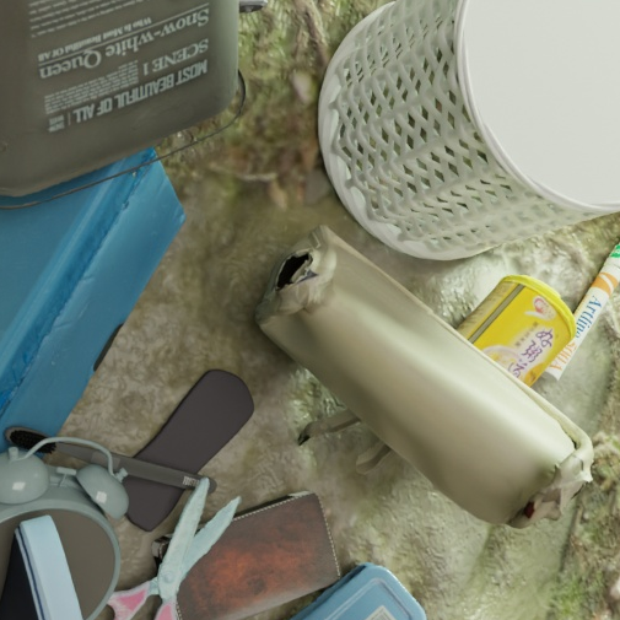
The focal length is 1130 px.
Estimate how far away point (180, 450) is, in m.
0.764
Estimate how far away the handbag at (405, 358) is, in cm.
69.7
